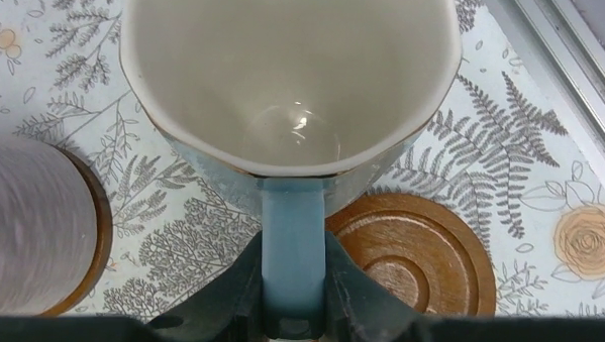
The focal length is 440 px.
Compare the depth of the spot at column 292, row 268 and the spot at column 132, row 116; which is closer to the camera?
the spot at column 292, row 268
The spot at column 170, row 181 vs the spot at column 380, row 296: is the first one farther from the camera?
yes
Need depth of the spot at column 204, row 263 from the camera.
25.2cm
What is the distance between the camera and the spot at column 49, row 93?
26.5cm
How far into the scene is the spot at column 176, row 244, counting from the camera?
25.3cm
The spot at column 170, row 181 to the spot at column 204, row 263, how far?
5.3cm
